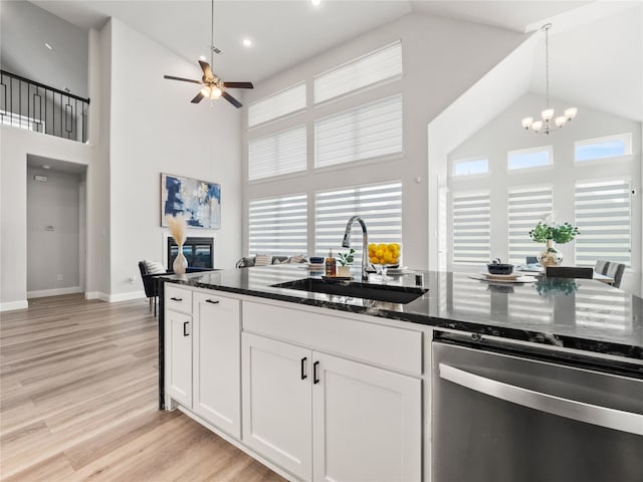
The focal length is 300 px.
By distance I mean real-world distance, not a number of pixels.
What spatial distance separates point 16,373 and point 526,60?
7.42 meters

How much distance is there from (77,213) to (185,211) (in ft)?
7.27

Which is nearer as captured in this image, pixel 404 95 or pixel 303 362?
pixel 303 362

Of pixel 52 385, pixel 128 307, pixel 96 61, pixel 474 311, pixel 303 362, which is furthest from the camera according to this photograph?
pixel 96 61

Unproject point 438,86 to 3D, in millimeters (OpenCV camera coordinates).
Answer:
(1951, -2571, 4953)

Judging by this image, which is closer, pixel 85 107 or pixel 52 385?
pixel 52 385

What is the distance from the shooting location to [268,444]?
4.26 feet

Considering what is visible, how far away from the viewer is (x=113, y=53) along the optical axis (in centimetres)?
540

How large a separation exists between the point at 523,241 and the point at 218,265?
22.4ft

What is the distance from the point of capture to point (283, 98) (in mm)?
7121

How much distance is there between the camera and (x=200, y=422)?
5.39 ft

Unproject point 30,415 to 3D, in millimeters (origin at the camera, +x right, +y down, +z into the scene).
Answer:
(-1785, 1070, 1823)

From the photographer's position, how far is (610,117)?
17.6ft

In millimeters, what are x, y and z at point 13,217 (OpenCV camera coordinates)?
(-4875, -374, 4703)

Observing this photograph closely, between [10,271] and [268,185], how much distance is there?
485 cm

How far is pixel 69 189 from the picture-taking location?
6.18 meters

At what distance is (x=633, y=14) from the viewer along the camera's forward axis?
11.2ft

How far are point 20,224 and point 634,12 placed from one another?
8.82m

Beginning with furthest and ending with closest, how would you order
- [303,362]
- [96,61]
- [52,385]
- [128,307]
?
[96,61]
[128,307]
[52,385]
[303,362]

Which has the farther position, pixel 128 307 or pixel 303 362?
pixel 128 307

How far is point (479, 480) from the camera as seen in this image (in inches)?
30.5

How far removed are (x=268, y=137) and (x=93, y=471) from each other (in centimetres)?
700

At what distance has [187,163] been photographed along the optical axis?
6.62 m
